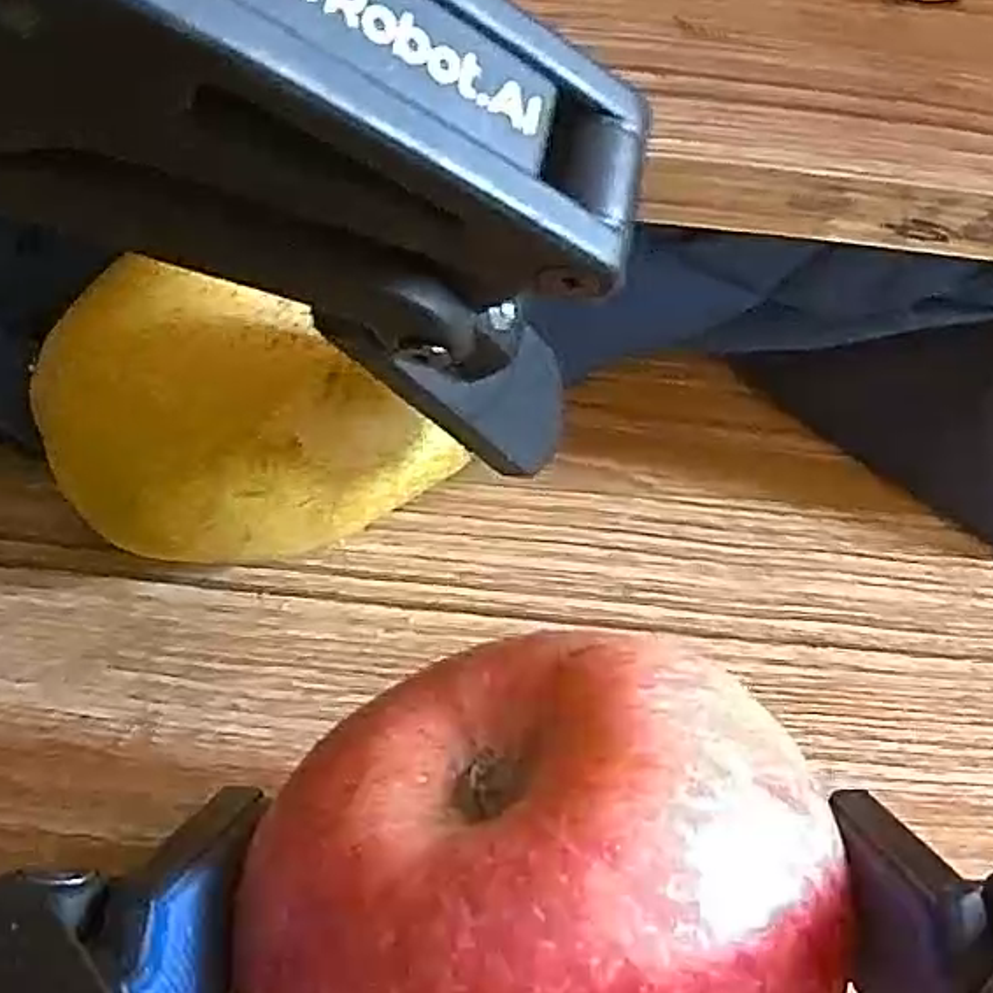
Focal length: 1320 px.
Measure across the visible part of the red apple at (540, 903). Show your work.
Actual span ~ 5.7 cm
Edge pixels: (234, 903), (855, 903)
Apparent span = 855 - 234 = 621 px
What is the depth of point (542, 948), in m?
0.101
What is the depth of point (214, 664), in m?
0.196
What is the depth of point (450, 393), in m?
0.157
